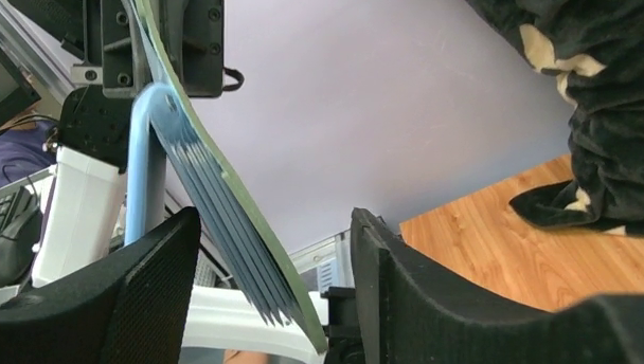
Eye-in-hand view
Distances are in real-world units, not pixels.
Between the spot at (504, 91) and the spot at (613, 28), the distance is 23.7 centimeters.
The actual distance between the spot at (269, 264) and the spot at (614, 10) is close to 46.3 centimeters.
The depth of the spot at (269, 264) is 13.9 centimeters.
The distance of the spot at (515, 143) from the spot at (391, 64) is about 24.2 centimeters.
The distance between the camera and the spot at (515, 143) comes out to 73.3 centimeters.
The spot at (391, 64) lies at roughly 66.2 centimeters from the camera.
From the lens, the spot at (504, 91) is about 68.6 centimeters away.
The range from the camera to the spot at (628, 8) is 43.3 centimeters.
